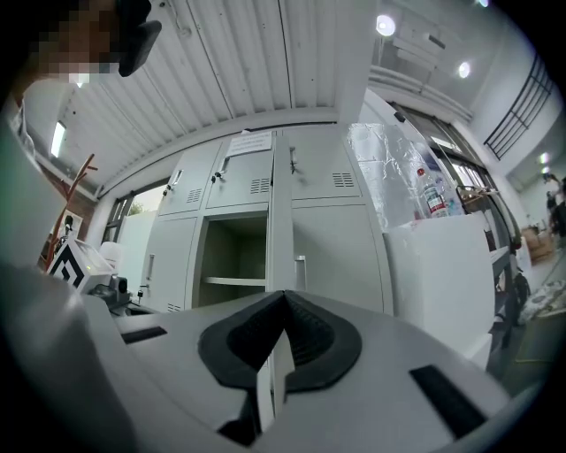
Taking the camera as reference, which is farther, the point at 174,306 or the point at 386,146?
the point at 386,146

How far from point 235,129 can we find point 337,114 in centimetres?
116.5

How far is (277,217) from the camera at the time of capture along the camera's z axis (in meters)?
0.128

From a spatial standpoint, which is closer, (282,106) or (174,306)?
(174,306)

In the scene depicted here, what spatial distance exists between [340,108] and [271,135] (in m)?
1.132

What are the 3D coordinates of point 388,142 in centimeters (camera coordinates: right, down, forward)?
(54.1, -43.4, 52.2)

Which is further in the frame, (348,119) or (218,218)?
(348,119)

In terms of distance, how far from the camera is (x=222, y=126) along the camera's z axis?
51.67 inches

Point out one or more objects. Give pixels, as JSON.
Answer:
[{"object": "white cabinet", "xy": [442, 273]}]

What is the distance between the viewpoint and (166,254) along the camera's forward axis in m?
0.404

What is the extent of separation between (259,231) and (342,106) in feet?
4.889

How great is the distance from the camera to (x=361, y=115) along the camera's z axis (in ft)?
4.244

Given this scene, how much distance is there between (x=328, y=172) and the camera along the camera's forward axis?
44.8 centimetres

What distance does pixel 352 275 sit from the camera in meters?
0.317

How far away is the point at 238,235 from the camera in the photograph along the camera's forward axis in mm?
761

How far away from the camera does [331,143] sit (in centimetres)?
50.8

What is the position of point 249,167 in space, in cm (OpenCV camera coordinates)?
(-13.9, -23.2, 50.3)

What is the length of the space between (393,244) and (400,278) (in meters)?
0.098
